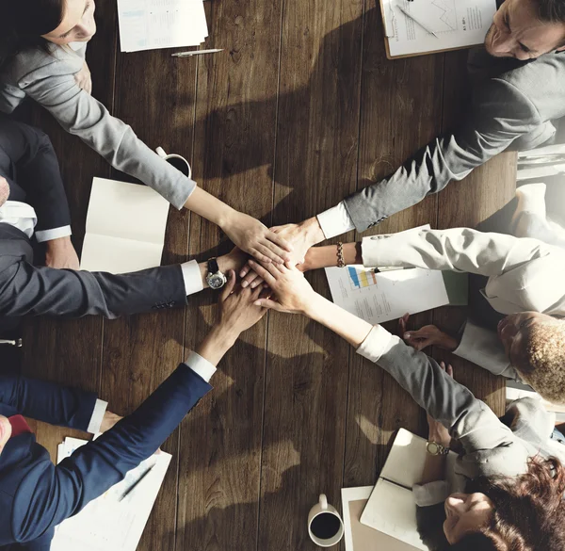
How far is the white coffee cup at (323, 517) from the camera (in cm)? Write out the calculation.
Edge pixels: (323, 493), (323, 547)
Actual size parallel to the image plane ≈ 18.9 cm
Size in the image = 547 − 493 = 54 px
Focal length ≈ 460 px
Depth = focal length × actual size ÷ size in the image = 460 × 18.9 ÷ 54 = 161.0 cm
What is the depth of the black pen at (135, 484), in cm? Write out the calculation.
Edge pixels: (155, 463), (118, 500)
Actual size parallel to the image plane ≈ 19.9 cm
Size in the image = √((155 − 118)² + (500 − 463)²) = 52 px
Depth = focal length × actual size ÷ size in the image = 460 × 19.9 ÷ 52 = 176.0 cm
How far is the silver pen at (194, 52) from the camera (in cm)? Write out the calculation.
Edge pixels: (171, 56), (223, 49)
Actual size parallel to the image plane ≈ 19.1 cm
Size in the image = √((223 − 171)² + (56 − 49)²) = 52 px
Depth = focal length × actual size ÷ size in the image = 460 × 19.1 ÷ 52 = 169.0 cm
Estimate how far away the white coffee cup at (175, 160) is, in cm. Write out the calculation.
Edge pixels: (156, 147), (192, 173)
Actual size parallel to the image plane ≈ 15.8 cm
Size in the image = √((192 − 156)² + (173 − 147)²) = 44 px
Depth = focal length × actual size ÷ size in the image = 460 × 15.8 ÷ 44 = 165.2 cm
